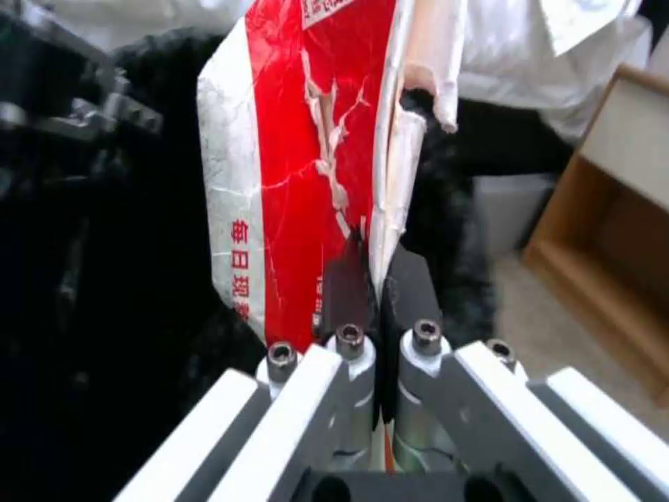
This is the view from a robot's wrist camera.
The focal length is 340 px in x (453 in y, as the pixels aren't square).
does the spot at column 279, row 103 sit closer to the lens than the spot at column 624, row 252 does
yes
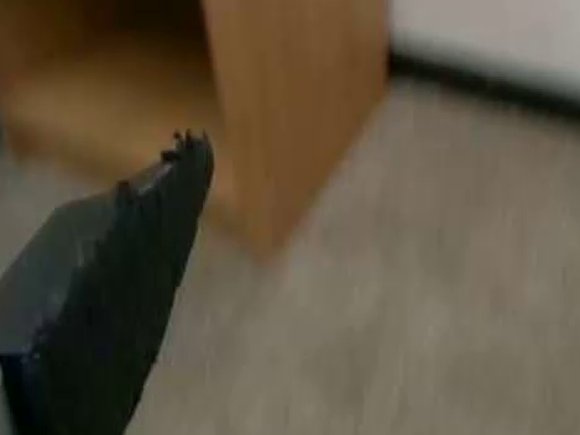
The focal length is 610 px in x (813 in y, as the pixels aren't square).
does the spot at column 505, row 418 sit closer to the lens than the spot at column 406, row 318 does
yes
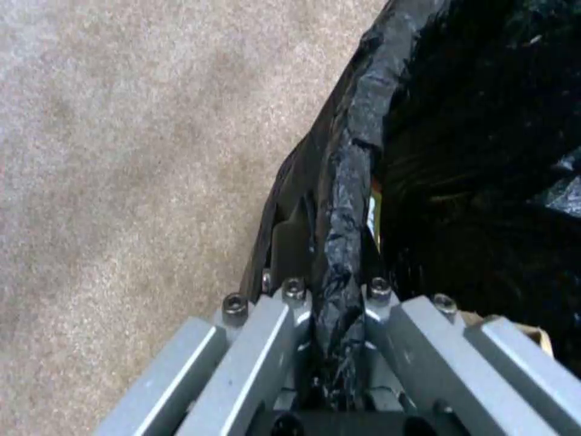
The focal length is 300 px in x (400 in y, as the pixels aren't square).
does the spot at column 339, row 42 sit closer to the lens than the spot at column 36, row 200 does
no
